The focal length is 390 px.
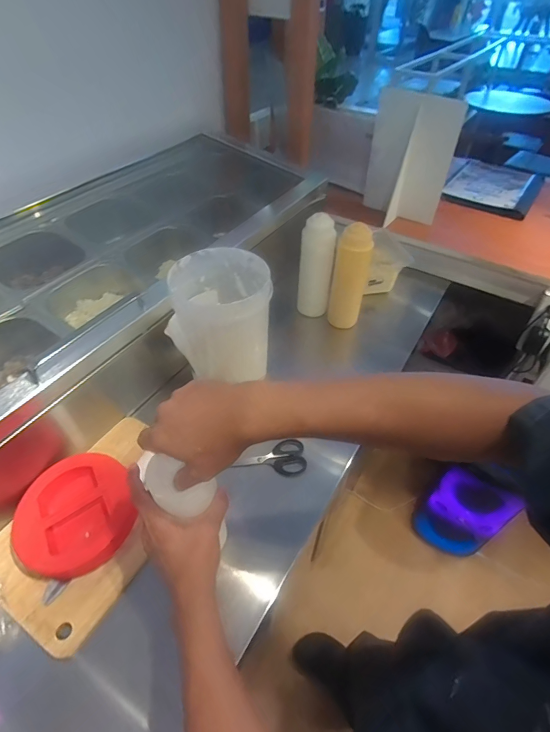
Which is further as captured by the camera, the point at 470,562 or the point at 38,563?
the point at 470,562

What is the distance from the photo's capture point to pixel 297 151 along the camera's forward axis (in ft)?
3.829

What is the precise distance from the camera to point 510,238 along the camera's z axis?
1.124m

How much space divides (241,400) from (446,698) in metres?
0.288

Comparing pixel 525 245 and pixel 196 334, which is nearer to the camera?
pixel 196 334

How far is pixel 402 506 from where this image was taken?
144.3 cm

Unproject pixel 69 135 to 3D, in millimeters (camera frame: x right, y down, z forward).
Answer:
(-601, -674, 1144)

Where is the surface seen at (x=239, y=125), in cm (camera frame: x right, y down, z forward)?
(-10.7, -72.6, 117.6)

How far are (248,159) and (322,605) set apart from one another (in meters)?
1.364

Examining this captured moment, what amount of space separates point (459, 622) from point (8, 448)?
4.666 ft

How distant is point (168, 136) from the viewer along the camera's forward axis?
1210 millimetres

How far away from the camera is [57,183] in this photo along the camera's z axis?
1201mm

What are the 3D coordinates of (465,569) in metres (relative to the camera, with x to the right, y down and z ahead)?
(0.667, 0.714, 1.361)

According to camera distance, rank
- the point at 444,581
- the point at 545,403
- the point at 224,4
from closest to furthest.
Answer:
the point at 545,403 < the point at 224,4 < the point at 444,581

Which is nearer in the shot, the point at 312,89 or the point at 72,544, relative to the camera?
the point at 72,544

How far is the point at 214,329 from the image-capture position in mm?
602

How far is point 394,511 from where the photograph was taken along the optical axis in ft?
4.763

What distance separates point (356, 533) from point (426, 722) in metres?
1.141

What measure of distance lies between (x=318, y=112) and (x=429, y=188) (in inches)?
16.17

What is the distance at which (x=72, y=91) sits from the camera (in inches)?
43.13

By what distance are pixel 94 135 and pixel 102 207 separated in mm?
502

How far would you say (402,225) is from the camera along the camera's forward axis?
114.7 cm

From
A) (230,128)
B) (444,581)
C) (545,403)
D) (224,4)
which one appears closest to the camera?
(545,403)
